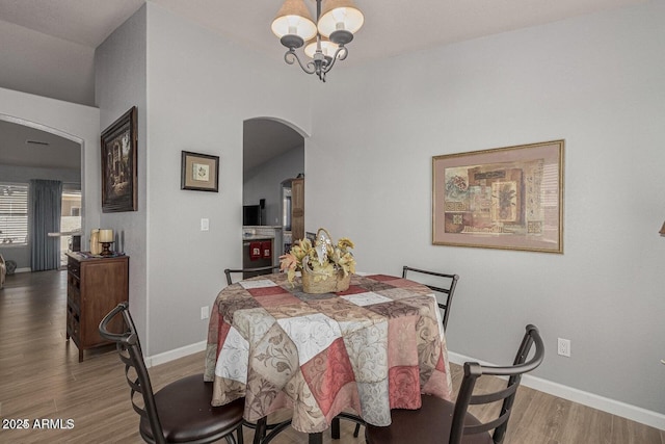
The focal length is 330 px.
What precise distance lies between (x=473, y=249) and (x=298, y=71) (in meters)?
2.88

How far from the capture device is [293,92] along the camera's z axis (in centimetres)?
394

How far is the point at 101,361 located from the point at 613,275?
13.3 feet

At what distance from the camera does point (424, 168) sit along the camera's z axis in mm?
3051

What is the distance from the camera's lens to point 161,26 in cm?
282

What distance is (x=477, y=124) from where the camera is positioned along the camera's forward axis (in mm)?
2746

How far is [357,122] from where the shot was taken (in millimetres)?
3561

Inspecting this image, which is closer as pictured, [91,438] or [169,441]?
[169,441]

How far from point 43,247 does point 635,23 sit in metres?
10.8

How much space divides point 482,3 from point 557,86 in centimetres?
81

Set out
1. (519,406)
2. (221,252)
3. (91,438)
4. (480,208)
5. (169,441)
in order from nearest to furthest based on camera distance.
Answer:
1. (169,441)
2. (91,438)
3. (519,406)
4. (480,208)
5. (221,252)

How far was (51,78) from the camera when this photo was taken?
4324 millimetres

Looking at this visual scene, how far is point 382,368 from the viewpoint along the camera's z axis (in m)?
1.23

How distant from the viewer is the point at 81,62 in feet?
13.2

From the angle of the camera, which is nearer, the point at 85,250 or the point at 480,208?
the point at 480,208

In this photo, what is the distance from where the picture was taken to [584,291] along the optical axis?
230 cm

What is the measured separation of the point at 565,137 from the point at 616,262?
0.92 m

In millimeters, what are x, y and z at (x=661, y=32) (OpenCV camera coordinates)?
(2055, -1182, 2047)

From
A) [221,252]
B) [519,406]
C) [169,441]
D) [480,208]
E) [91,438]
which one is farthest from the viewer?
[221,252]

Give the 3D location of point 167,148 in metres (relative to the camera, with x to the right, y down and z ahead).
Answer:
(-1.45, -0.65, 2.88)

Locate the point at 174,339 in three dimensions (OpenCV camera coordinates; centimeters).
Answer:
(-142, 105, 294)

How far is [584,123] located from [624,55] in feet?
1.49
